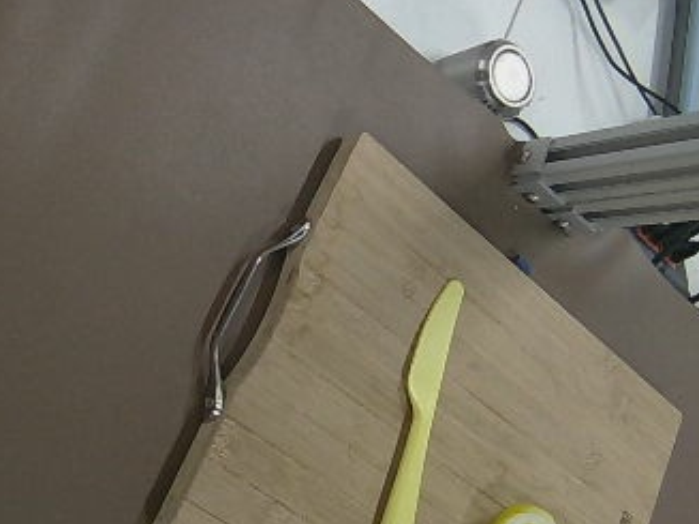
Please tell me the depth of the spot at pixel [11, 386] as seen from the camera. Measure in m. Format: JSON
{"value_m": 0.428}
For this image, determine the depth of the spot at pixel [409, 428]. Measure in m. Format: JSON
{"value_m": 0.552}
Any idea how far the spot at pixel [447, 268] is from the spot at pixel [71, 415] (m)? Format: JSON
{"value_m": 0.236}
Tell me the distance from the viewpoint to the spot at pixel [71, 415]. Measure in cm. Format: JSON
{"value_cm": 44.5}
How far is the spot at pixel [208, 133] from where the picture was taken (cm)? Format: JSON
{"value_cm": 50.0}
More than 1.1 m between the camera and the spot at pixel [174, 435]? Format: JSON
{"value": false}
